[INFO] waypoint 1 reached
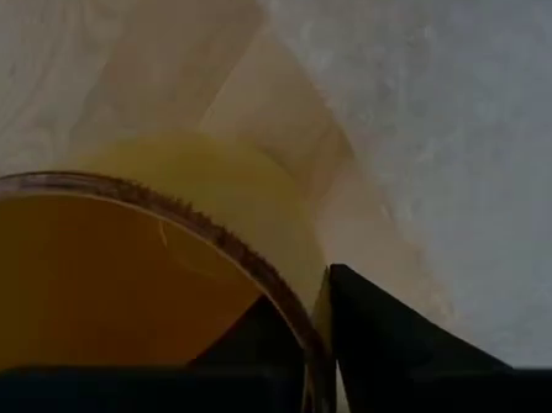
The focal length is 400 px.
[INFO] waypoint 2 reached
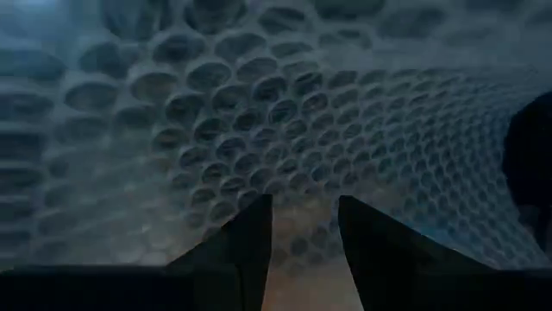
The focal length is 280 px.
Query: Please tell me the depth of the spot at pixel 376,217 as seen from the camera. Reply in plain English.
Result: It's 3.3in away.
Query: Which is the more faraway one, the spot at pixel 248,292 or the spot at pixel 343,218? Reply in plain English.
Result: The spot at pixel 343,218 is further away.
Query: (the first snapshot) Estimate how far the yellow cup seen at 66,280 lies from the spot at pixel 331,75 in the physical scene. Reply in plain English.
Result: Roughly 4.5in in a straight line.
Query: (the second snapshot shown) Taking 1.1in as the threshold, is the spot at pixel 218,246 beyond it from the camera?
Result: yep
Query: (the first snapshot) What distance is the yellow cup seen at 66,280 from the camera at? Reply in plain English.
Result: Estimated at 5.1in.
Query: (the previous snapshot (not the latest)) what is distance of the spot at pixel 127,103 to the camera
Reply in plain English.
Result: Depth: 6.1in.
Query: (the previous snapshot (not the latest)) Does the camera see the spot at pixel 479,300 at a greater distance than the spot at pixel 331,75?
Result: yep
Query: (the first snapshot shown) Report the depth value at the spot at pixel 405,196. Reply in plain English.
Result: Roughly 6.2in from the viewpoint.
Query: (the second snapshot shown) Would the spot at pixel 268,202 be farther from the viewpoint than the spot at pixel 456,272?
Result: yep
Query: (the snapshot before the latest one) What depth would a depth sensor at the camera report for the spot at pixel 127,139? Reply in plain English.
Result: It's roughly 6.4in from the lens.
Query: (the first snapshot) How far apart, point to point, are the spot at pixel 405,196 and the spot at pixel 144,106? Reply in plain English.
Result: They're about 4.3in apart.
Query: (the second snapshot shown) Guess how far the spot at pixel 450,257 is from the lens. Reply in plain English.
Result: Looks like 2.4in.
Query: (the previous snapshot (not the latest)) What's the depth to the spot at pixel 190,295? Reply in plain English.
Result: 6.1in.
